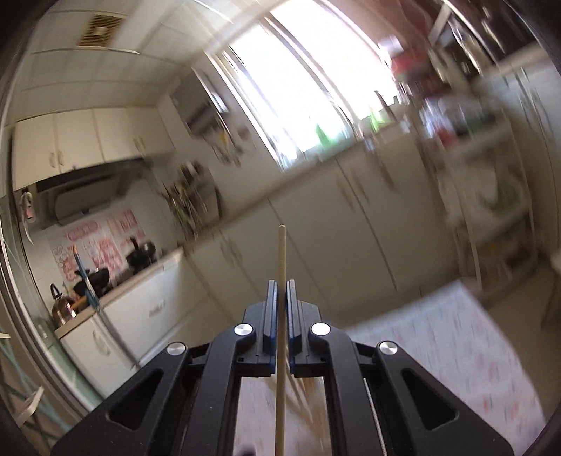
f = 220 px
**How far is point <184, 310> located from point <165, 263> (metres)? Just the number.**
0.3

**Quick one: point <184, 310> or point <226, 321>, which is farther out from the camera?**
point <226, 321>

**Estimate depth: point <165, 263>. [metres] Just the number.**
1.2

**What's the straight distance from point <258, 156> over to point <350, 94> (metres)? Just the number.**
0.8

